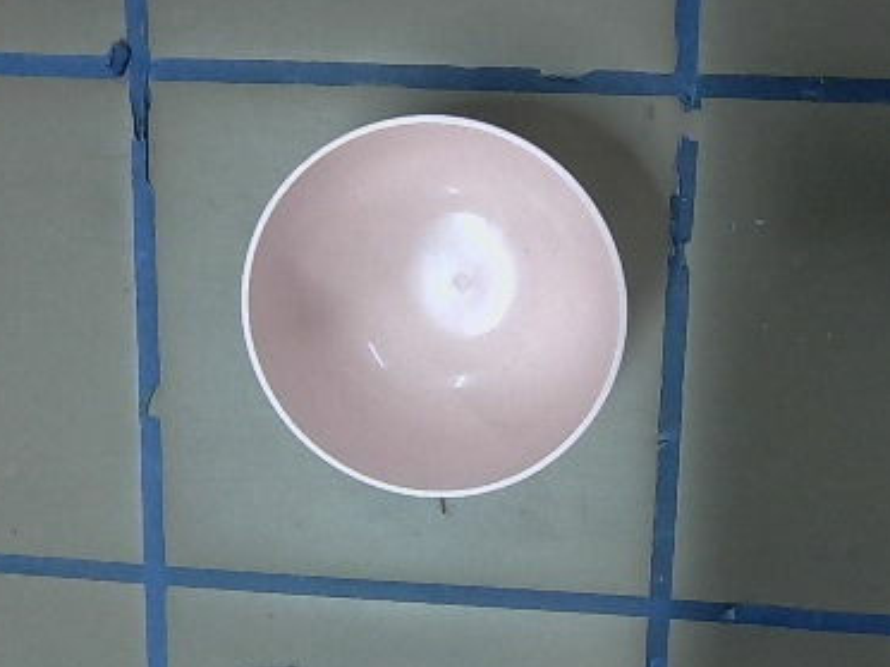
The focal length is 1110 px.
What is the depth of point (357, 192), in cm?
45.9
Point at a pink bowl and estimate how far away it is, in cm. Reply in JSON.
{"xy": [436, 283], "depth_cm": 48.2}
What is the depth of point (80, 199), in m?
0.499
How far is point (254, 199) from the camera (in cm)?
49.3
